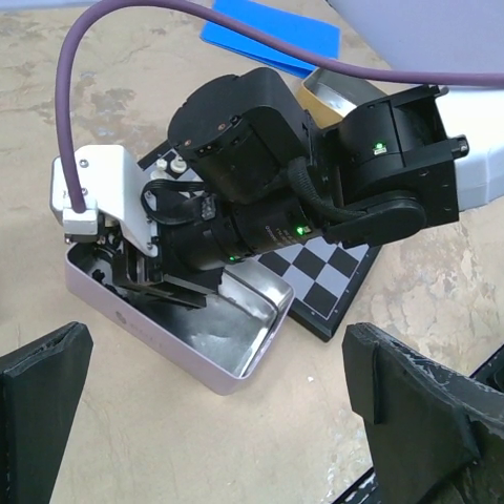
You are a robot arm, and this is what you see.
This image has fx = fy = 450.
How far are the tips of the gripper jaws from the small black-and-white checkered chessboard at (x=323, y=270)? Round it. Don't use digits.
Thirty-seven centimetres.
